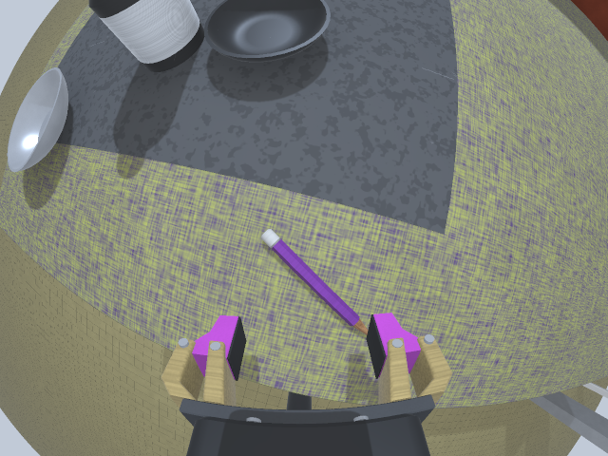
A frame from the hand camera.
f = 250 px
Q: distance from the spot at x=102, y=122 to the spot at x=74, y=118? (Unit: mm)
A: 57 mm
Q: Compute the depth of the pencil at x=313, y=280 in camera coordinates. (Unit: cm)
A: 14.9 cm
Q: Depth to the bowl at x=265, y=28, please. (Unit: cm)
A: 16.2 cm
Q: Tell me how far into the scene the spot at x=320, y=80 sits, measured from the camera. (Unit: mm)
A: 163 mm
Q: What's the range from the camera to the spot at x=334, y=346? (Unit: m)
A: 0.155 m
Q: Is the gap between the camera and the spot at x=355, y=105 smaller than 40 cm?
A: yes
